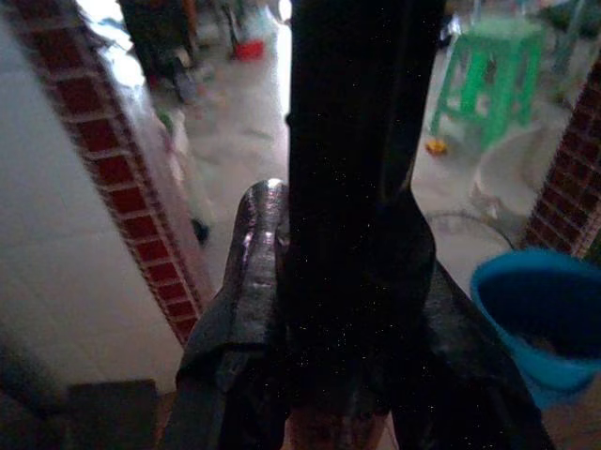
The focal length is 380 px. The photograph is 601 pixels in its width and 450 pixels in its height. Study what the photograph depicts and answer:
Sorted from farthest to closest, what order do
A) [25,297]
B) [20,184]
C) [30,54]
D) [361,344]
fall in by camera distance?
[25,297] → [20,184] → [30,54] → [361,344]

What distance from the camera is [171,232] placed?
1.884ft

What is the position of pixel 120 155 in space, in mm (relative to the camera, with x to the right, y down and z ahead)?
(-226, -85, 473)

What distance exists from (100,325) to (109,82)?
1.490 feet

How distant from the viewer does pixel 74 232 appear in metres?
0.538

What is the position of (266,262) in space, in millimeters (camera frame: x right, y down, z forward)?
(-7, 7, 67)

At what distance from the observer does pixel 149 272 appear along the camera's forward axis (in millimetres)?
610

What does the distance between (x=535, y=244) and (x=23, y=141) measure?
1110mm

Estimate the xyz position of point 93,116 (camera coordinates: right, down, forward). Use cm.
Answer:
(-23.9, -12.2, 43.5)

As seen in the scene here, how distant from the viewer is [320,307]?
0.058m

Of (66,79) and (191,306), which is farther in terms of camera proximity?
(191,306)

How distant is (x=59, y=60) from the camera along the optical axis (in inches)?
15.46

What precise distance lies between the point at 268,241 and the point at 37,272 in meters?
0.650

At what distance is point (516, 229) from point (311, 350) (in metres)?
1.231

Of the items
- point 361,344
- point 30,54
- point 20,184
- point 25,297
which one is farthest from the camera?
point 25,297

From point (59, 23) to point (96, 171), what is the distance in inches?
6.60

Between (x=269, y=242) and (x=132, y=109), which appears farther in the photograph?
(x=132, y=109)

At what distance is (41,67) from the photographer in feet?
1.291

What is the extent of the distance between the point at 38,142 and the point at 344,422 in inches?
19.93

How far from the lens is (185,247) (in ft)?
2.126

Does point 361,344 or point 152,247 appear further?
point 152,247

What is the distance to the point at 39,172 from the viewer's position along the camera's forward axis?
1.546ft

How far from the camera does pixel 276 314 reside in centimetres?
6.1
